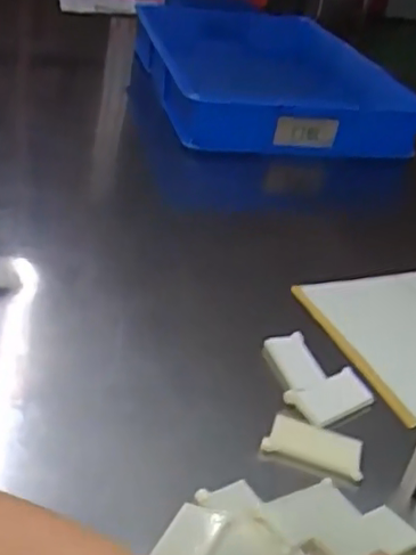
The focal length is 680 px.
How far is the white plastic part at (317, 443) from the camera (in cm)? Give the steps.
Endpoints: (260, 443), (363, 477)
Actual span ≈ 8.5 cm
Apparent span = √((363 - 260)² + (477 - 443)²) = 108 px
Depth = focal length × actual span / apparent span = 680 × 8.5 / 108 = 53.5 cm
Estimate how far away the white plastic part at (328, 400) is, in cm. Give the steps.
Endpoints: (284, 394), (373, 401)
Actual span ≈ 7.7 cm
Apparent span = √((373 - 284)² + (401 - 394)²) = 89 px
Depth = focal length × actual span / apparent span = 680 × 7.7 / 89 = 58.8 cm
